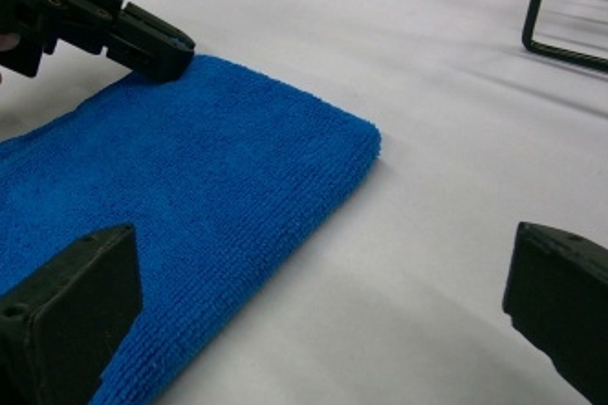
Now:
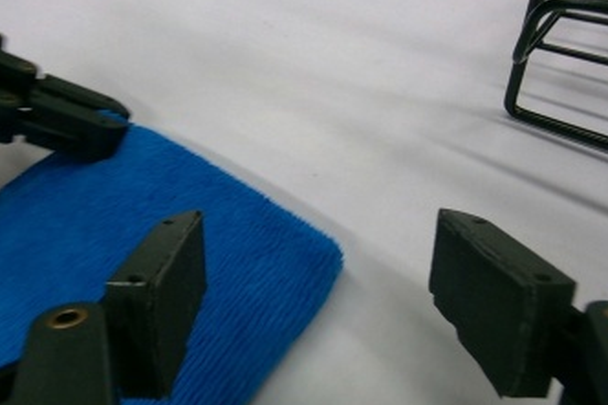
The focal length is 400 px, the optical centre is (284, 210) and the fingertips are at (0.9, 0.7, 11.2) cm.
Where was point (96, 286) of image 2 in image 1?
[170, 166]
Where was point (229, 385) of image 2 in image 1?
[288, 223]
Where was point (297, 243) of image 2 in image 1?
[344, 128]
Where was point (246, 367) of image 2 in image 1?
[301, 211]
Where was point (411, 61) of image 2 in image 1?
[440, 12]
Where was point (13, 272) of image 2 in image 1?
[98, 158]
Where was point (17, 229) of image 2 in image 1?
[96, 129]
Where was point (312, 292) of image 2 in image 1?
[356, 162]
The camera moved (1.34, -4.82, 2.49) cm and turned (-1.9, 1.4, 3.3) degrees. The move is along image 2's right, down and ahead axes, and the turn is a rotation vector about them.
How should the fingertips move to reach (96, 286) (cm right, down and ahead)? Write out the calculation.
Same point in image 1: (170, 166)
Lens distortion: small
Without the rotation = (170, 166) rotated by (1.9, -1.4, -3.3) degrees = (156, 159)
Shift in y = 159 - 286 = -127 px
Pixels from centre = 159 - 210 = -51 px
Depth = (focal length * move down - pixels from centre * move ahead) / shift = (400 * (-4.82) - (-51) * 2.49) / (-127) = (-1928 - (-126.99)) / (-127) = -1801.01 / (-127) = 14.2 cm
Right of the camera = (x - centre x) * depth / focal length = (96 - 284) * 14.2 / 400 = -6.7 cm
Down from the camera = (y - centre y) * depth / focal length = (286 - 210) * 14.2 / 400 = 2.7 cm
Offset = (right, down, depth) - fingertips = (-6.7, 2.7, 14.2) - (0.9, 0.7, 11.2) = (-7.6, 2.0, 3.0) cm
Would the fingertips close on that exact spot? no
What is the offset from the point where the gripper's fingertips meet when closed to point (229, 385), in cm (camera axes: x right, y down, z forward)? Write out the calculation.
Same point in image 1: (288, 223)
Lens distortion: small
Without the rotation = (288, 223) rotated by (1.9, -1.4, -3.3) degrees = (279, 210)
Shift in y = 210 - 385 = -175 px
Pixels from centre = 210 - 210 = 0 px
Depth = (focal length * move down - pixels from centre * move ahead) / shift = (400 * (-4.82) - 0 * 2.49) / (-175) = (-1928 - 0) / (-175) = -1928 / (-175) = 11.0 cm
Right of the camera = (x - centre x) * depth / focal length = (229 - 284) * 11.0 / 400 = -1.5 cm
Down from the camera = (y - centre y) * depth / focal length = (385 - 210) * 11.0 / 400 = 4.8 cm
Offset = (right, down, depth) - fingertips = (-1.5, 4.8, 11.0) - (0.9, 0.7, 11.2) = (-2.4, 4.1, -0.2) cm
Would the fingertips close on that exact spot? no
